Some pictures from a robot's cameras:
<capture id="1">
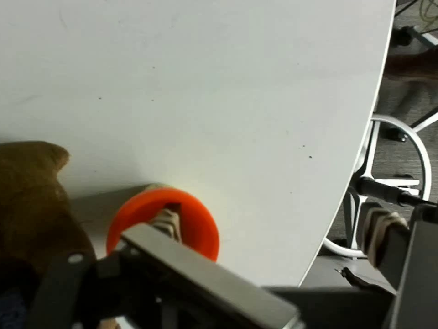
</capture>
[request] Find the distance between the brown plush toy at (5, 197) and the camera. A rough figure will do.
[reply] I'd say 145 mm.
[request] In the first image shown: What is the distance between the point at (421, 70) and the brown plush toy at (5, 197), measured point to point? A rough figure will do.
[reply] Just about 1401 mm.
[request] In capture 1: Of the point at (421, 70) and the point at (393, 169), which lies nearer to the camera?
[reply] The point at (421, 70), it seems.
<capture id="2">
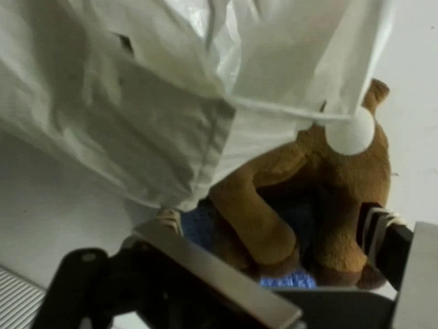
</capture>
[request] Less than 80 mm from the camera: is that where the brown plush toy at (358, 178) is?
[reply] no
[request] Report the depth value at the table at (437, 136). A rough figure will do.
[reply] I'd say 186 mm.
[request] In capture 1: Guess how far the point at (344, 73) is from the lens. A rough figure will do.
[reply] 217 mm, roughly.
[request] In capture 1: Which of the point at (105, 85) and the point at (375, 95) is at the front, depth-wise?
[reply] The point at (105, 85) is the nearer one.
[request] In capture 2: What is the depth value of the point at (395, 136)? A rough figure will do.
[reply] The point at (395, 136) sits about 192 mm away.
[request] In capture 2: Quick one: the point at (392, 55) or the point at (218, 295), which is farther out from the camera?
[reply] The point at (392, 55) is further.
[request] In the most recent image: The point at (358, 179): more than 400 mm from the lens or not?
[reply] no
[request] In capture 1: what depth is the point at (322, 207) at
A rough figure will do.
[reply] Around 225 mm.
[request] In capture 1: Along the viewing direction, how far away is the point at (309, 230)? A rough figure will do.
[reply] It's 225 mm away.
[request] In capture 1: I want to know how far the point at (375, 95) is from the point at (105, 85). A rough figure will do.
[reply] It's about 171 mm.
